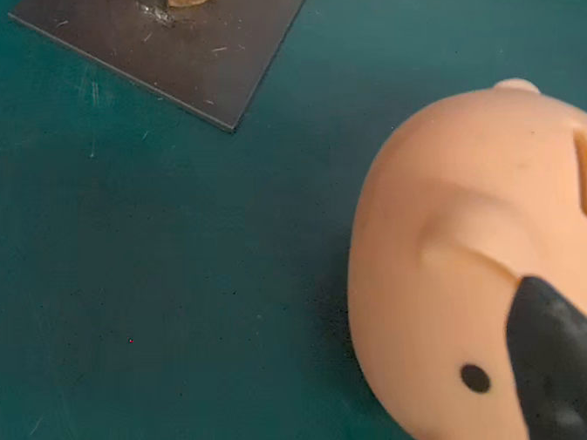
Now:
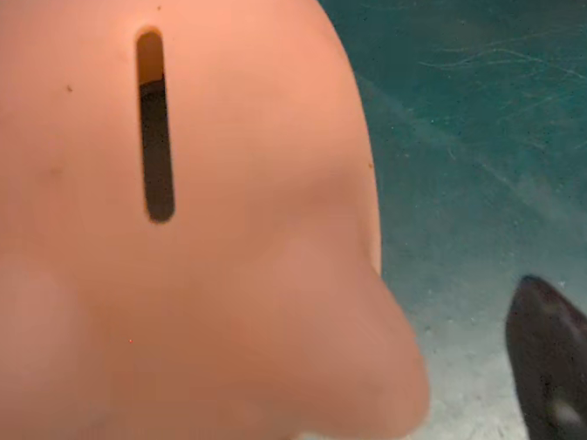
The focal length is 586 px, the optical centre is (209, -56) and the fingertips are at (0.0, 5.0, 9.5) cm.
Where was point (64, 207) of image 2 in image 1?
[527, 186]
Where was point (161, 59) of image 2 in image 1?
out of view
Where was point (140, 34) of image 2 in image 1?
[574, 129]
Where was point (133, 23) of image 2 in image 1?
[569, 122]
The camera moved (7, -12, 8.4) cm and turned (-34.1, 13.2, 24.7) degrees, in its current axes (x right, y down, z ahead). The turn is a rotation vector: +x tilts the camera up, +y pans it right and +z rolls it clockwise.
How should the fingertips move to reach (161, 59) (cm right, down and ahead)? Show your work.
In image 1: out of view, so can't triangulate
Depth by eye ~ 10.8 cm
Right of the camera = (x - centre x) * depth / focal length = (161 - 209) * 10.8 / 586 = -0.9 cm
Down from the camera = (y - centre y) * depth / focal length = (59 - (-56)) * 10.8 / 586 = 2.1 cm
Offset = (right, down, depth) - fingertips = (-0.9, 2.1, 10.8) - (0.0, 5.0, 9.5) = (-0.9, -2.9, 1.3) cm
If I closed now, would that point be between the fingertips? no
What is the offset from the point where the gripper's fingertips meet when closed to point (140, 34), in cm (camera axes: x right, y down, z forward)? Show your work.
In image 1: (574, 129)
Lens distortion: small
Corrected for the turn = (574, 129) rotated by (34.1, -13.2, -24.7) degrees = (391, -359)
Shift in y = -359 - 34 = -393 px
Pixels from centre = -359 - (-56) = -303 px
Depth = (focal length * move down - pixels from centre * move ahead) / shift = (586 * (-12) - (-303) * 8.4) / (-393) = (-7032 - (-2545.2)) / (-393) = -4486.8 / (-393) = 11.4 cm
Right of the camera ~ -1.3 cm
Down from the camera ~ 1.6 cm
Offset = (right, down, depth) - fingertips = (-1.3, 1.6, 11.4) - (0.0, 5.0, 9.5) = (-1.3, -3.4, 1.9) cm
If I closed now, would that point be between the fingertips? no
